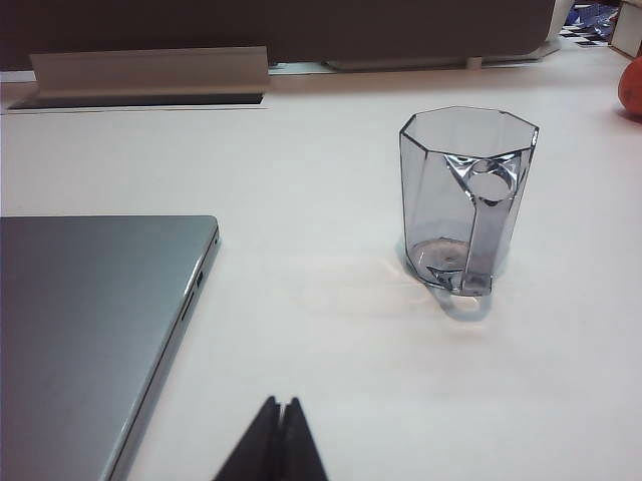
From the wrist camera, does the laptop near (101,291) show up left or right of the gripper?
left
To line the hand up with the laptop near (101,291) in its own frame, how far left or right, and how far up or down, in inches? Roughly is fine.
left by 5, down by 4
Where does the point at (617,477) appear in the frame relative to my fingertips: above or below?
below
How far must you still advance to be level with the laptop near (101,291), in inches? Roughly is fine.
7
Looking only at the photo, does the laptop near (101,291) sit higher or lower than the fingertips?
higher
